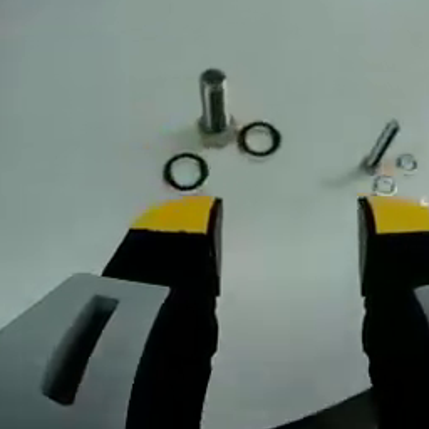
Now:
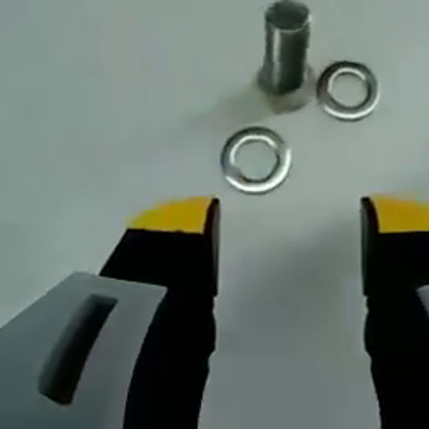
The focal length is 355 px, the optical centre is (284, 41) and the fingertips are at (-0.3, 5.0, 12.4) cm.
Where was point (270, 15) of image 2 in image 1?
[204, 78]
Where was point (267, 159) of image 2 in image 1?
[195, 175]
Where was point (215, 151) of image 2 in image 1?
[160, 165]
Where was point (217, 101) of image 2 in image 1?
[163, 132]
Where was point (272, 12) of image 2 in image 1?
[206, 76]
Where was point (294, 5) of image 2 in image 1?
[220, 72]
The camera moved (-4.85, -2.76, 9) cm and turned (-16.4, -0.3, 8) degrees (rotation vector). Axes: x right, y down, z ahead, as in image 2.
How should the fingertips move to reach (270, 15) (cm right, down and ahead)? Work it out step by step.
Same point in image 1: (204, 78)
Lens distortion: small
Corrected for the turn = (204, 78) rotated by (16.4, 0.3, -8) degrees = (204, -13)
Parallax in x = 204 - 270 = -66 px
Pixels from centre = 204 - 284 = -80 px
Depth = (focal length * move right - pixels from centre * move ahead) / parallax = (355 * (-4.85) - (-80) * 9) / (-66) = (-1721.75 - (-720)) / (-66) = -1001.75 / (-66) = 15.2 cm
Right of the camera = (x - centre x) * depth / focal length = (270 - 284) * 15.2 / 355 = -0.6 cm
Down from the camera = (y - centre y) * depth / focal length = (15 - 41) * 15.2 / 355 = -1.1 cm
Offset = (right, down, depth) - fingertips = (-0.6, -1.1, 15.2) - (-0.3, 5.0, 12.4) = (-0.3, -6.1, 2.8) cm
Is that point where the fingertips would close? no
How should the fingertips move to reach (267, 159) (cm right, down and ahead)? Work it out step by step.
Same point in image 1: (195, 175)
Lens distortion: too large to triangulate
Estimated depth ~ 17.8 cm
Right of the camera ~ -0.9 cm
Down from the camera ~ 6.2 cm
Offset = (right, down, depth) - fingertips = (-0.9, 6.2, 17.8) - (-0.3, 5.0, 12.4) = (-0.6, 1.2, 5.4) cm
Is that point where the fingertips would close? no
